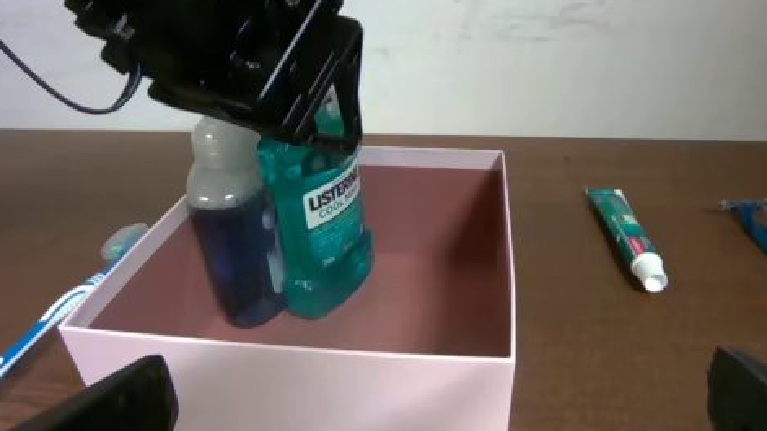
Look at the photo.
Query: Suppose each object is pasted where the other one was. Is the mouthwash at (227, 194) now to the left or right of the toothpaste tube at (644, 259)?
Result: right
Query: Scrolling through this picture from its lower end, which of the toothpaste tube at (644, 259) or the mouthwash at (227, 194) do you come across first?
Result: the toothpaste tube
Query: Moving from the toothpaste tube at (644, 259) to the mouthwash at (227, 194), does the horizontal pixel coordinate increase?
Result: no
